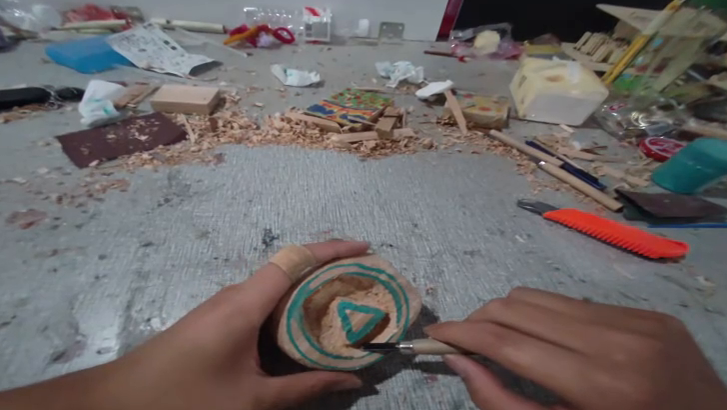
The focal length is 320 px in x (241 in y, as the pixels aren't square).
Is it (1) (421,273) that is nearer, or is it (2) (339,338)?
(2) (339,338)

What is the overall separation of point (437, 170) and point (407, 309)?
0.811 ft

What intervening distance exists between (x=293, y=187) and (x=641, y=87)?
0.65 m

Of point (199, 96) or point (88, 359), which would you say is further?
point (199, 96)

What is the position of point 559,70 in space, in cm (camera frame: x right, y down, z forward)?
(25.7, -22.9, 48.6)

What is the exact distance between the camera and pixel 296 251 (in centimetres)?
16.3

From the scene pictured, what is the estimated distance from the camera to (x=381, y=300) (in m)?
0.19

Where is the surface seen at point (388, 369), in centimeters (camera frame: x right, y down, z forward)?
(1.6, 14.1, 18.9)

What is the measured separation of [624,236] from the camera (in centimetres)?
30.3

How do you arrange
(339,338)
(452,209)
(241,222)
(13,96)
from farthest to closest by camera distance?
(13,96)
(452,209)
(241,222)
(339,338)

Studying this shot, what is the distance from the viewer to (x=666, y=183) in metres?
0.40

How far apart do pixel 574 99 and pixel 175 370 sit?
58.4 cm

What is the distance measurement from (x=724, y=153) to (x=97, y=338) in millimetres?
630

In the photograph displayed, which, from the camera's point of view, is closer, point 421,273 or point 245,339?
point 245,339

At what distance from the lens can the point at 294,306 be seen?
0.15m

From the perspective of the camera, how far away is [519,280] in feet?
0.86

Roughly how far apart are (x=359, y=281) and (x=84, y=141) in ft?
1.25

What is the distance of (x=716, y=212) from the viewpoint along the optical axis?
1.202ft

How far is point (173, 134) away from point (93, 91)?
4.45 inches

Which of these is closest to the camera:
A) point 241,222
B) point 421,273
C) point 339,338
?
point 339,338

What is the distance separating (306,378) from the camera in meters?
0.14

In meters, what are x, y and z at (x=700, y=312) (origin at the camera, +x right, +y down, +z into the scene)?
(0.275, 0.117, 0.258)

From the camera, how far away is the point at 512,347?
123mm
